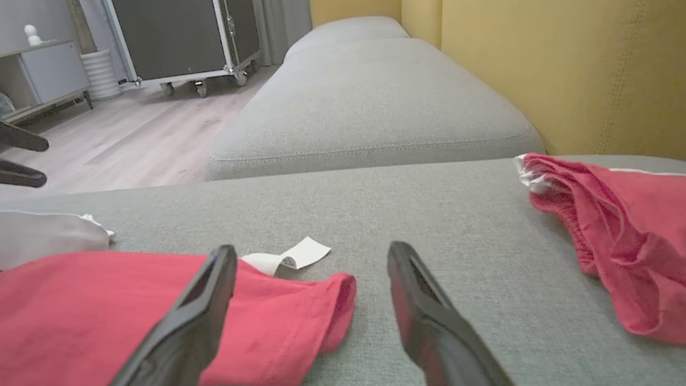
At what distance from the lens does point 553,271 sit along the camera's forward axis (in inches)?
9.28

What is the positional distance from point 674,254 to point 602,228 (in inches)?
1.39

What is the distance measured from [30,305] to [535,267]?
0.955ft

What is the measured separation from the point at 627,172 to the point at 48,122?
10.518 feet

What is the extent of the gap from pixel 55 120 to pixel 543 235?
10.360ft

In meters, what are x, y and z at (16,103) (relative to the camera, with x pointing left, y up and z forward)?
(2.079, 0.580, 2.209)

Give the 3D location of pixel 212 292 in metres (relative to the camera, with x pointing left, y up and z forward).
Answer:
(0.031, -0.023, 0.085)

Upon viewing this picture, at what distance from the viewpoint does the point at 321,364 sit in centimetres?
18.2

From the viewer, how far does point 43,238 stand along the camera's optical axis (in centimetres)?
23.0

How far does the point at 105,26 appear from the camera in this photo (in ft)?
10.353

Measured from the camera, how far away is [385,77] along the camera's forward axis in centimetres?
83.1

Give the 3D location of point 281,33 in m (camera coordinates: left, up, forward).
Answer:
(0.564, 1.442, 3.471)

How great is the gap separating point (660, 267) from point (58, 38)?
12.234 feet

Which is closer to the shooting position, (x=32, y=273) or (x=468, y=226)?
(x=32, y=273)

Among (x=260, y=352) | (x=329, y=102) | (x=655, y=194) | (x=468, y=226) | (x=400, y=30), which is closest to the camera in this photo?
(x=260, y=352)

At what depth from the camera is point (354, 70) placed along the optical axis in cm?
91.6

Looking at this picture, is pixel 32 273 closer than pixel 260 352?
No

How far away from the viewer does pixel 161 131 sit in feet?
6.487

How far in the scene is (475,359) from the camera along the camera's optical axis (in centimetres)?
6.8

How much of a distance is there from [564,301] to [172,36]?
2.748m

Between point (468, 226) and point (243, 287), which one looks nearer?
point (243, 287)

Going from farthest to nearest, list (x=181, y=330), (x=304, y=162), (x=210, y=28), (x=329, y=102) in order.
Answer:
(x=210, y=28)
(x=329, y=102)
(x=304, y=162)
(x=181, y=330)

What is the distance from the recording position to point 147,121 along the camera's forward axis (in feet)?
7.178
